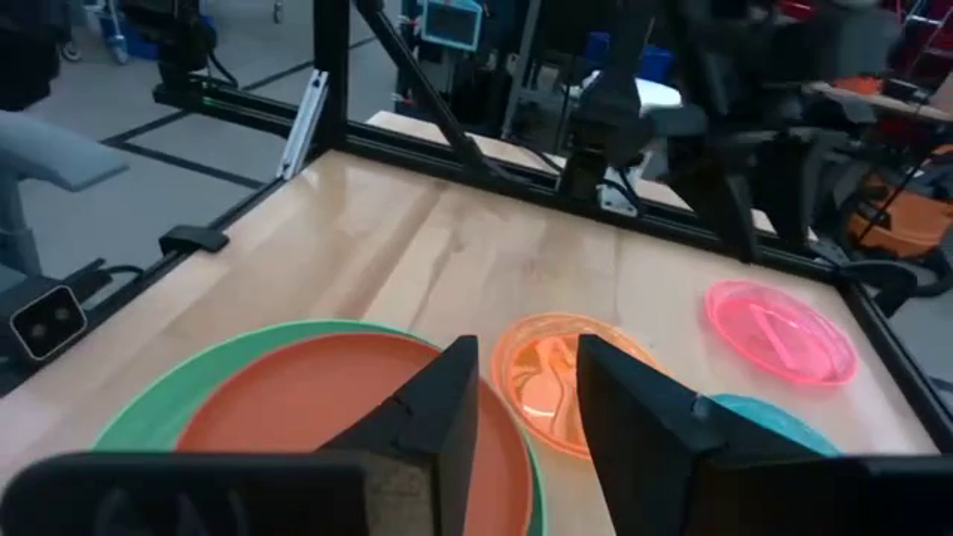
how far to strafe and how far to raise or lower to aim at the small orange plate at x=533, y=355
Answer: Right by 39mm, down by 170mm
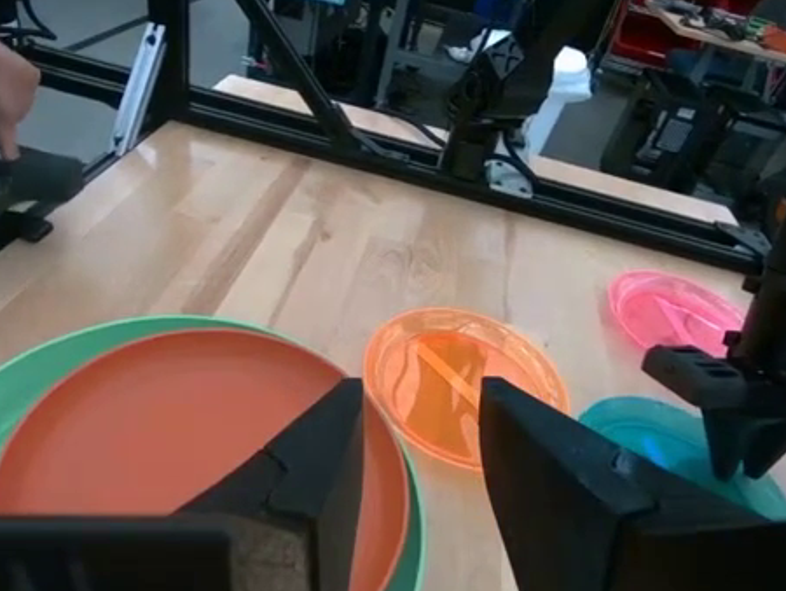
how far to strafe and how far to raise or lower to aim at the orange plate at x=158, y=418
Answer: Left by 126mm, down by 115mm
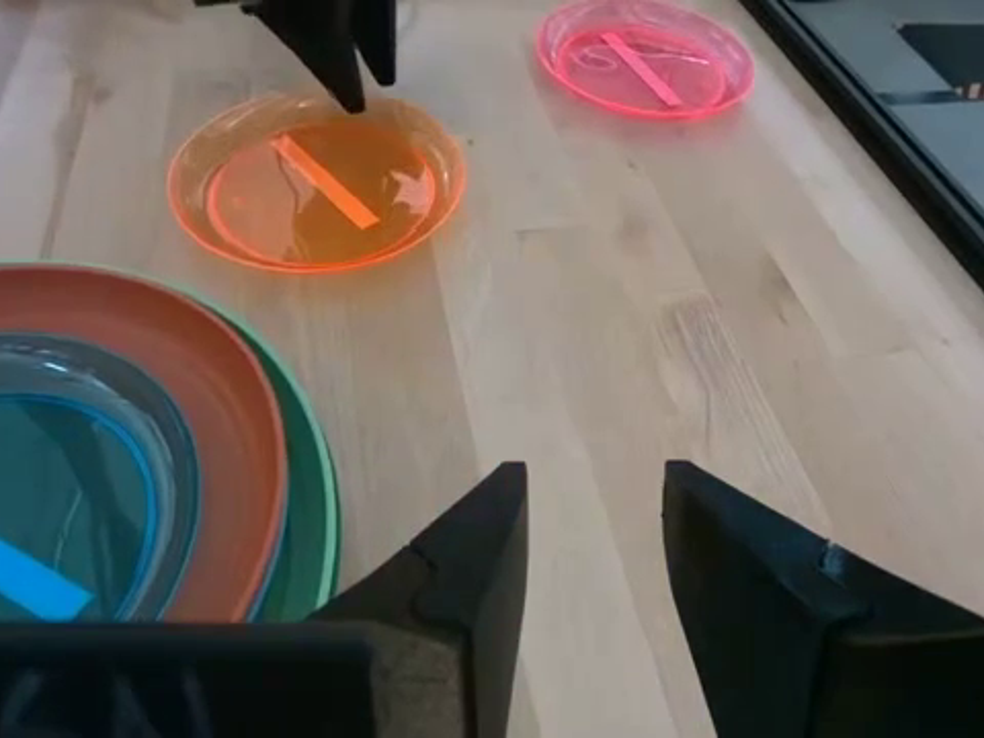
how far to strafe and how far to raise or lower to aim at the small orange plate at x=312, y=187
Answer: Left by 132mm, up by 23mm
